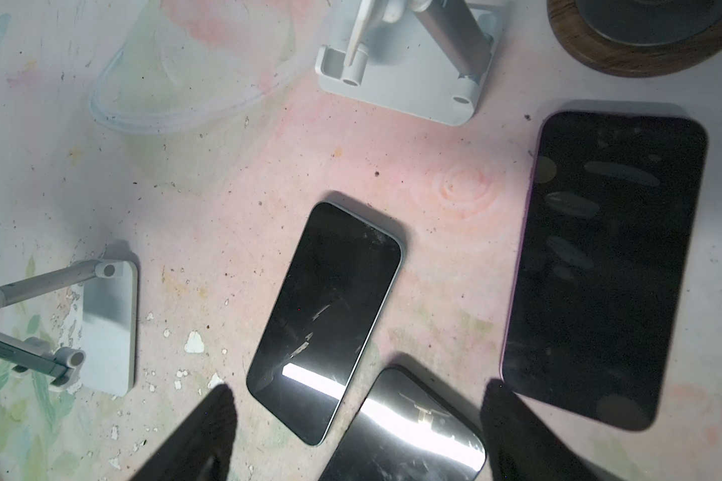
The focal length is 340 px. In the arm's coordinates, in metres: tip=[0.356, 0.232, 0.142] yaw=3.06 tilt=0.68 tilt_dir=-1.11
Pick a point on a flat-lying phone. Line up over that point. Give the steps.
Flat-lying phone: pixel (410, 447)
Spot straight below the gripper: (428, 311)
Offset right in the image ≈ -0.012 m
Offset up in the image ≈ -0.073 m
Image right, in the arm's axes = (cos(yaw), sin(yaw)) = (cos(3.06), sin(3.06)) = (-0.997, 0.082)
Image up, in the arm's axes = (-sin(yaw), cos(yaw)) = (-0.082, -0.997)
Move = offset right × image right + offset up × image up = -0.012 × (-0.997, 0.082) + (-0.073) × (-0.082, -0.997) = (0.018, 0.072) m
Goal = tip + move = (0.356, 0.232) + (0.018, 0.072) = (0.374, 0.304) m
Distance to move = √(0.018² + 0.072²) = 0.074 m
Already lined up (within 0.02 m)? 0.074 ≥ 0.02, so no
